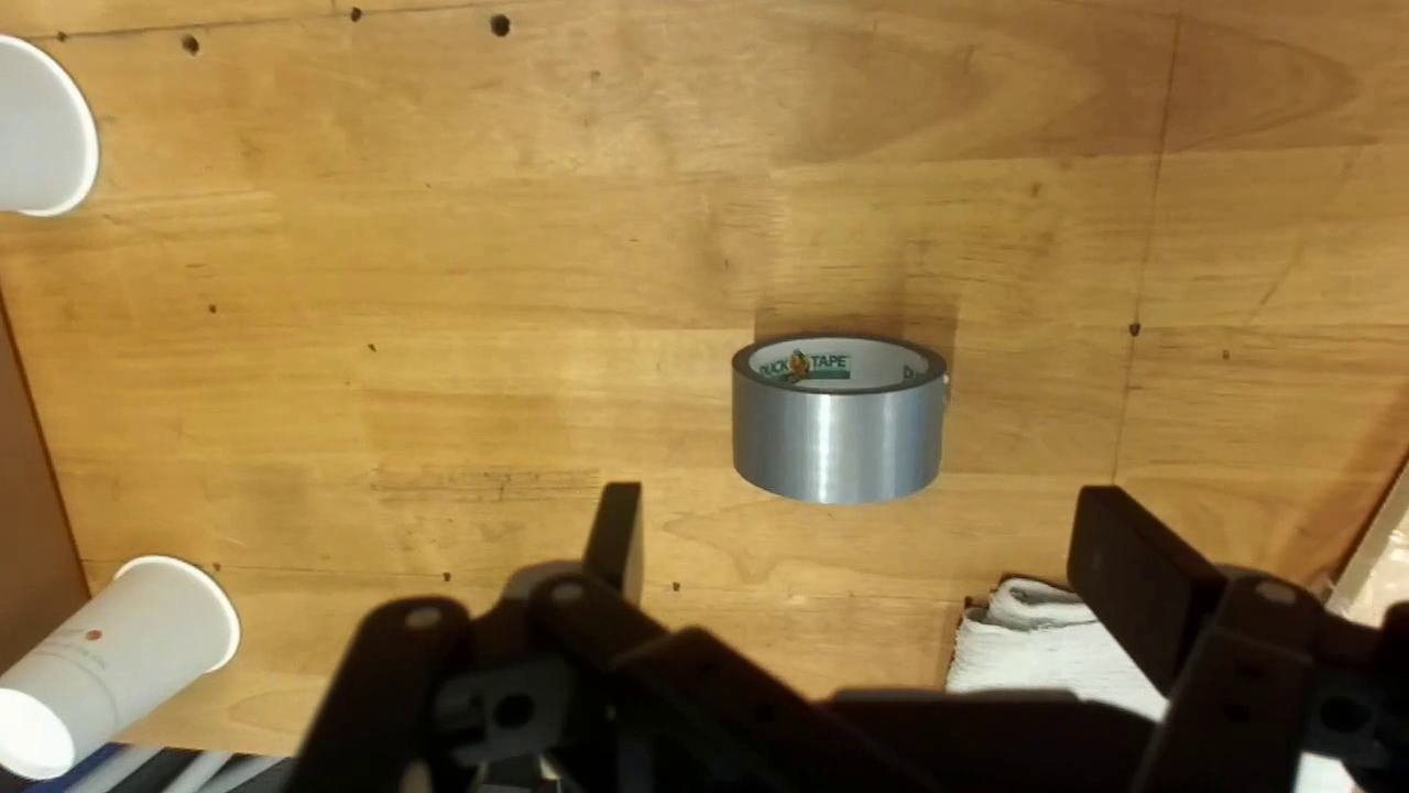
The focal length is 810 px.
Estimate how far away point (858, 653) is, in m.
0.465
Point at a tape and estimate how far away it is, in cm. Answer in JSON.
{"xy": [837, 448], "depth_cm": 32.6}
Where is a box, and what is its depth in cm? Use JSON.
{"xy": [26, 519], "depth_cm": 49.0}
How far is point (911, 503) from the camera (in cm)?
42.5
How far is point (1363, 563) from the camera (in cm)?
38.8
